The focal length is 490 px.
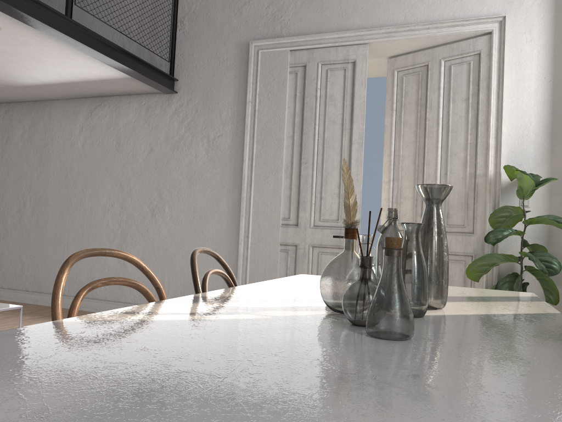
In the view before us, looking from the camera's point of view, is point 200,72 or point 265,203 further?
point 200,72

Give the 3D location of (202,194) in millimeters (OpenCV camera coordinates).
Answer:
(-820, -220, 5106)

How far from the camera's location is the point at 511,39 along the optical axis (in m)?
4.13

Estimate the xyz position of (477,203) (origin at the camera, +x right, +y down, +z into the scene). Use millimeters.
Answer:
(1691, -100, 4194)

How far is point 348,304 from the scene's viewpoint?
1132 mm

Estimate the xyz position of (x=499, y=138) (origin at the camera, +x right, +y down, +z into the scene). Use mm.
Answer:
(1838, -646, 4091)

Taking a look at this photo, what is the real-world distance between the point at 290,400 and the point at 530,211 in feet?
13.0

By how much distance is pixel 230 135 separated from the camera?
5.03 metres

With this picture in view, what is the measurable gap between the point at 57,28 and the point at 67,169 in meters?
2.33

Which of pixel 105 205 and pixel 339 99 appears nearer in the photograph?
pixel 339 99

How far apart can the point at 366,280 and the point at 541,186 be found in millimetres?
3456

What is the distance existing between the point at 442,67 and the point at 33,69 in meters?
3.91

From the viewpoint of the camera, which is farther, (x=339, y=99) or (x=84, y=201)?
(x=84, y=201)

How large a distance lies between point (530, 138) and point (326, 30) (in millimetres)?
2103

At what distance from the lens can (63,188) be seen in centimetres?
577

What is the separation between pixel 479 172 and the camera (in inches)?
165

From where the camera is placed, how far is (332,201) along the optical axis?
465cm

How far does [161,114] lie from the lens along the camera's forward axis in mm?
5340

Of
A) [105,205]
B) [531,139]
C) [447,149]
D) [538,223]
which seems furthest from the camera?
[105,205]

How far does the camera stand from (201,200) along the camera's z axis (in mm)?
5106

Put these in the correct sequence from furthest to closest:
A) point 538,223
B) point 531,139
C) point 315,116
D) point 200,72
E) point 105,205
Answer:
point 105,205
point 200,72
point 315,116
point 531,139
point 538,223

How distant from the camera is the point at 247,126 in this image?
4.93m

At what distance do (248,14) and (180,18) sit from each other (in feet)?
2.67
